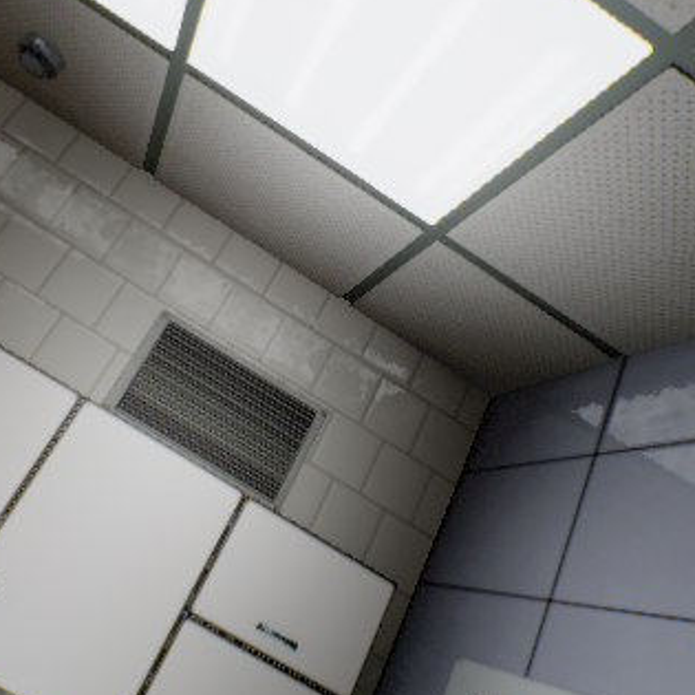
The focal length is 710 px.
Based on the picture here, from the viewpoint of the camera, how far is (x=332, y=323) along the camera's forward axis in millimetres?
3051

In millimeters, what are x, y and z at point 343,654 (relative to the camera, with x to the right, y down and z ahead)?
(-27, 965, 2318)

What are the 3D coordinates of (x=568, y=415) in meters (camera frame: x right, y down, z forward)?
(0.78, 0.24, 2.64)

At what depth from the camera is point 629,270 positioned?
2.13 meters

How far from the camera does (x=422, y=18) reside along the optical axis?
5.44ft

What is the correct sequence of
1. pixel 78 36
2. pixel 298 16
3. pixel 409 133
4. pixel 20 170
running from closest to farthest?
pixel 298 16 < pixel 409 133 < pixel 78 36 < pixel 20 170

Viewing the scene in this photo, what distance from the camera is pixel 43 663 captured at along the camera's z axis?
1983mm

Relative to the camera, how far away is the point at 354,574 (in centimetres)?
239

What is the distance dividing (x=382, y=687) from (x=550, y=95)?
215 cm

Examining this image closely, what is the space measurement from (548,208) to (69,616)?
71.2 inches

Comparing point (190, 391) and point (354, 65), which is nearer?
point (354, 65)

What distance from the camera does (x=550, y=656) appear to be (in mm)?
2068

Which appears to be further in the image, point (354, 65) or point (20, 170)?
point (20, 170)

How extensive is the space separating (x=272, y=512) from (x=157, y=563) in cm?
39

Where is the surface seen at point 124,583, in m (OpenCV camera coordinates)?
(-0.67, 0.70, 2.11)

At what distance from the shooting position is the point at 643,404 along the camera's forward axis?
7.59 ft

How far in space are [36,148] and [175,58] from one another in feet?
2.97

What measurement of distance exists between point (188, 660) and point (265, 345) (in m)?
1.23

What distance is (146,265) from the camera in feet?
9.15

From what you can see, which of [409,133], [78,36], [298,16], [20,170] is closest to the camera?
[298,16]

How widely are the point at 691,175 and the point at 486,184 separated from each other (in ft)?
1.78

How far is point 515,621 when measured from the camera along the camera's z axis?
2.28 metres

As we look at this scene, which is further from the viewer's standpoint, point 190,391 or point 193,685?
point 190,391
